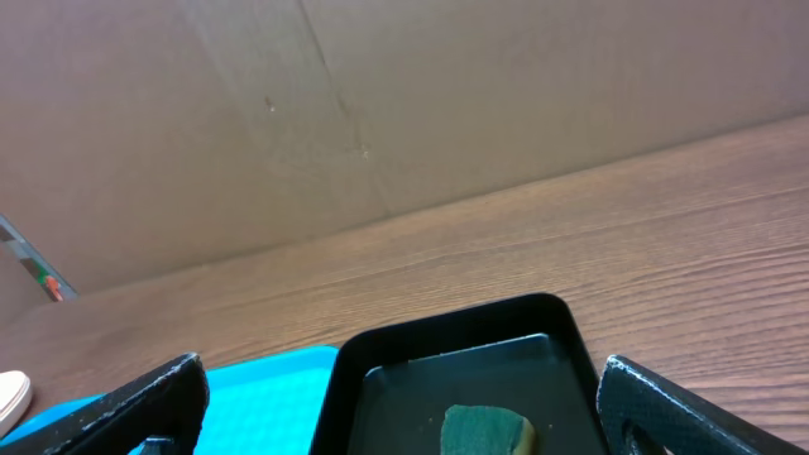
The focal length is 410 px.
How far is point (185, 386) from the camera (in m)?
0.086
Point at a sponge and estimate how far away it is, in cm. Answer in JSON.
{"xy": [487, 429], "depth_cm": 24.4}
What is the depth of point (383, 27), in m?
0.527
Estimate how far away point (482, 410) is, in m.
0.255
